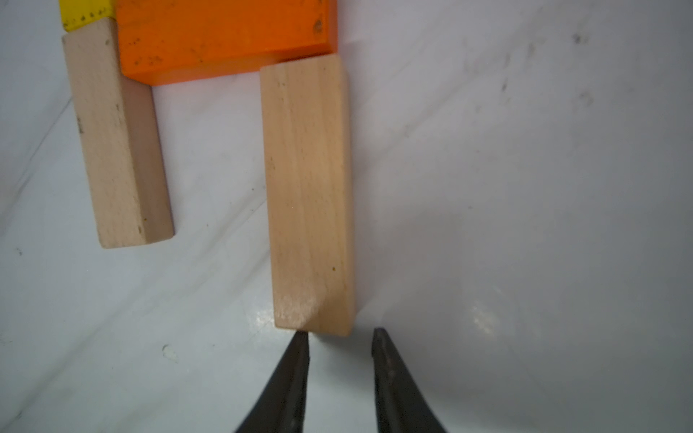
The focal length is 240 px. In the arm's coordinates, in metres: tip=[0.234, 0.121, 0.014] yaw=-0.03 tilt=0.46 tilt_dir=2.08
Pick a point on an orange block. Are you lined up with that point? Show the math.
Orange block: at (181, 39)
Spot straight below the gripper: (343, 336)
Offset right in the image ≈ -0.059 m
Offset up in the image ≈ 0.108 m
Image right, in the arm's axes = (cos(yaw), sin(yaw)) = (cos(-0.03), sin(-0.03)) = (1.000, -0.030)
Image up, in the arm's axes = (-sin(yaw), cos(yaw)) = (0.030, 1.000)
Move = offset right × image right + offset up × image up = -0.059 × (1.000, -0.030) + 0.108 × (0.030, 1.000) = (-0.056, 0.110) m
Goal = tip + move = (0.234, 0.121) + (-0.056, 0.110) = (0.178, 0.231) m
Length of the move = √((-0.056)² + 0.110²) = 0.123 m
Lined up (within 0.02 m)? 0.123 ≥ 0.02, so no
